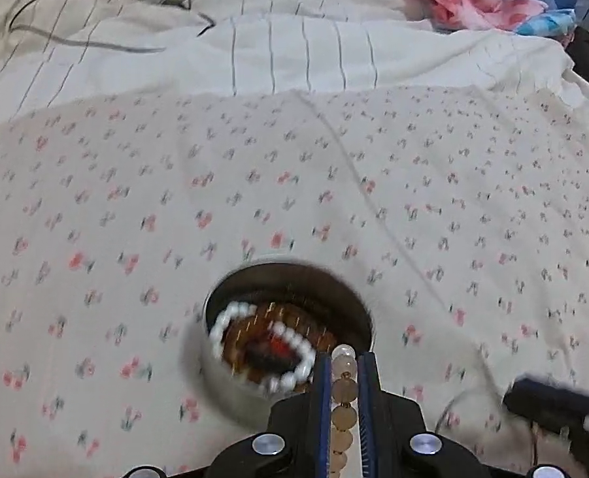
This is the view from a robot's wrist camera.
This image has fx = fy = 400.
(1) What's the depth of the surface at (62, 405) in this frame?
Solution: Around 19.0 centimetres
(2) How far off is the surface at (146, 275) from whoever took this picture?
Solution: Around 26.9 centimetres
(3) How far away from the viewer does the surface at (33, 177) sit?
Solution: Around 31.7 centimetres
